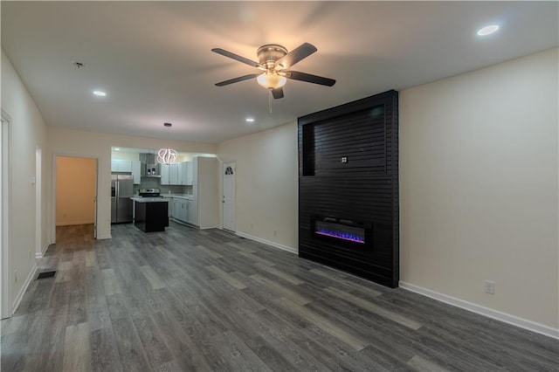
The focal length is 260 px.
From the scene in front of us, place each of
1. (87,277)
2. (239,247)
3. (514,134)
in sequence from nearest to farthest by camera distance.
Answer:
(514,134), (87,277), (239,247)

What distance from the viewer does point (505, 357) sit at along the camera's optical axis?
2.18 meters

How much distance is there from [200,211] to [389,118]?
6.18m

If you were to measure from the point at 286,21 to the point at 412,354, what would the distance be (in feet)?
9.67

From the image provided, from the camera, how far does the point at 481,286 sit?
2.91 meters

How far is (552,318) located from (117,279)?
17.0 feet

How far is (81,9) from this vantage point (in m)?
1.93

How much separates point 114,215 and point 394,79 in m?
9.37

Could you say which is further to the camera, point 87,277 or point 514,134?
point 87,277

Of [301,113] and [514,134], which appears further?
[301,113]

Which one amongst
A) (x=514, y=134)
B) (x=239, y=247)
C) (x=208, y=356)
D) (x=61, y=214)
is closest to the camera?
(x=208, y=356)

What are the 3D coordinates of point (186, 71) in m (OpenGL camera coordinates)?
(-1.07, 1.32, -3.00)

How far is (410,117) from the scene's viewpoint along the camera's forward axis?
11.7ft

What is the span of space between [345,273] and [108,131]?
20.5ft

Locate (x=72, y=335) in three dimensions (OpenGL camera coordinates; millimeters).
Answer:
(-1946, -1405, -2447)

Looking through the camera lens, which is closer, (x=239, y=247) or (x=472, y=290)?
(x=472, y=290)

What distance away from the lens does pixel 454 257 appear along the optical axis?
3145mm

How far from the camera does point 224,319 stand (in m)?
2.78

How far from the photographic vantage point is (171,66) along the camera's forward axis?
9.48ft

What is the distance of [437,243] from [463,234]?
1.06ft

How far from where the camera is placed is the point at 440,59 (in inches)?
108

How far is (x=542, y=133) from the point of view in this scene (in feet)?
8.38

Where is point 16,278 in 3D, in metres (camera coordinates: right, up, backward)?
(-3.08, -1.08, -3.05)
